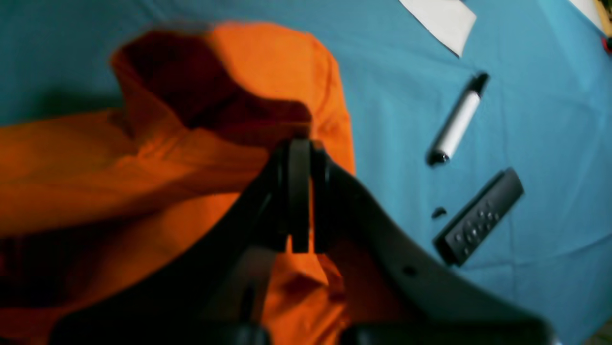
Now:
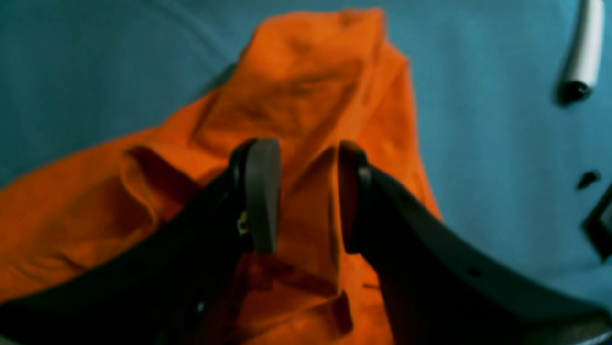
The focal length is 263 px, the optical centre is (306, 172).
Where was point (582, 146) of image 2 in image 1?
[438, 192]
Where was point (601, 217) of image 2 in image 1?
[446, 238]
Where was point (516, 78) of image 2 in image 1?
[408, 142]
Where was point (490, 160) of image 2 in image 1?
[389, 193]
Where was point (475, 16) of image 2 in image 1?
[391, 96]
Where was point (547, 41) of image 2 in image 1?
[427, 122]
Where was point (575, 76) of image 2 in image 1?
[441, 148]
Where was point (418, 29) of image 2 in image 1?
[356, 96]
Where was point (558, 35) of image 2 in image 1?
[433, 120]
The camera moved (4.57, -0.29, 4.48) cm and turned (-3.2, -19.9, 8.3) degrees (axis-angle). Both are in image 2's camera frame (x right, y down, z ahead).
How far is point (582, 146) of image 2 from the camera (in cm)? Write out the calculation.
Match in image 1: (438, 192)
Lens distortion: small
With the camera's turn undone = (438, 192) rotated by (3.2, 19.9, -8.3) degrees = (584, 148)
Disparity in x = 584 - 582 = 2 px, too small to triangulate
Depth by eye ≈ 18.6 cm
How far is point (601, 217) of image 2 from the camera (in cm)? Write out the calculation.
Match in image 1: (446, 238)
Lens distortion: too large to triangulate
Depth by eye ≈ 17.5 cm
